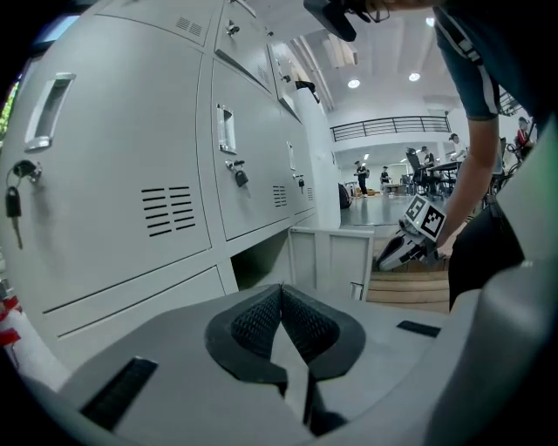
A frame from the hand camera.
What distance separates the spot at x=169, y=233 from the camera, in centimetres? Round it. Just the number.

14

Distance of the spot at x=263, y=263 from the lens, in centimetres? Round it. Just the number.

56

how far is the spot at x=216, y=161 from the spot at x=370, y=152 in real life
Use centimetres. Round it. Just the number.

856

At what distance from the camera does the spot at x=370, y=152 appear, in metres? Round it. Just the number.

5.94

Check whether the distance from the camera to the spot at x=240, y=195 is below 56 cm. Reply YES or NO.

YES

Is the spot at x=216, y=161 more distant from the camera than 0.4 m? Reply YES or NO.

NO

